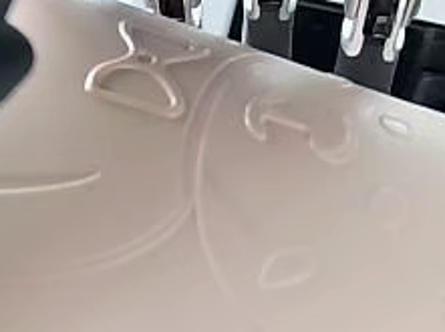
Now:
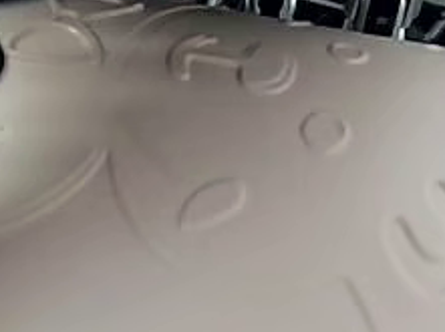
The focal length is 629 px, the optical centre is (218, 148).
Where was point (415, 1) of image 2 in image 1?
on the gripper
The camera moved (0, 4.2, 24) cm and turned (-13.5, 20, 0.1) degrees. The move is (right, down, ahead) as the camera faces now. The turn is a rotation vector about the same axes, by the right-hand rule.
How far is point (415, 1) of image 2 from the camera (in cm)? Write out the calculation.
Same point in image 1: it moves with the camera, so can't triangulate
Estimated depth ≈ 13.6 cm
